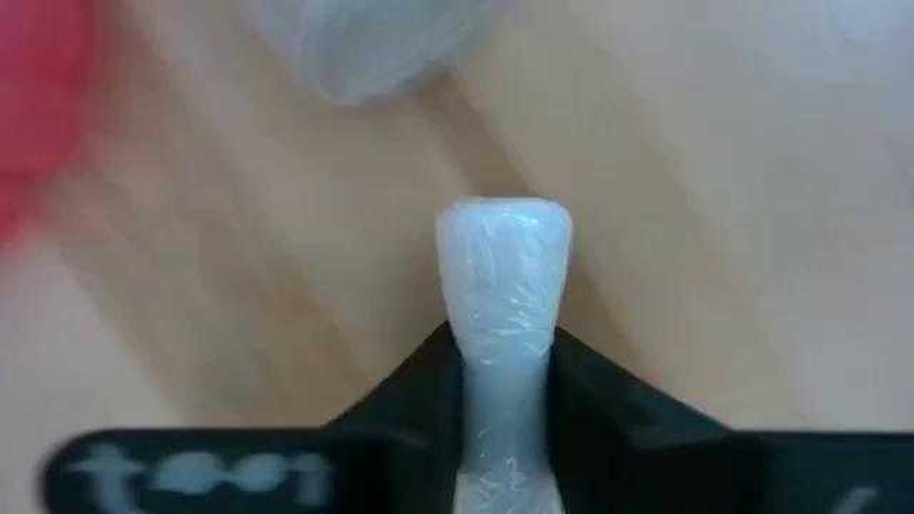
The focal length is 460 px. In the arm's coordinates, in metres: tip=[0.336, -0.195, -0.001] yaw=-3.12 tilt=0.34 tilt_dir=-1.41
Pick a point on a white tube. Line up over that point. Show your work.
White tube: at (503, 273)
Where the gripper would land: (503, 341)
Error right in the image: about -0.001 m
Error up in the image: about 0.017 m
Image right, in the arm's axes = (cos(yaw), sin(yaw)) = (cos(-3.12), sin(-3.12)) = (-1.000, -0.022)
Image up, in the arm's axes = (-sin(yaw), cos(yaw)) = (0.022, -1.000)
Move = error right * image right + error up * image up = -0.001 * (-1.000, -0.022) + 0.017 * (0.022, -1.000) = (0.001, -0.017) m
Target = tip + move = (0.336, -0.195) + (0.001, -0.017) = (0.337, -0.212) m
Length of the move = sqrt(0.001^2 + (-0.017)^2) = 0.017 m
Lined up already (within 0.02 m)? 0.017 < 0.02, so yes
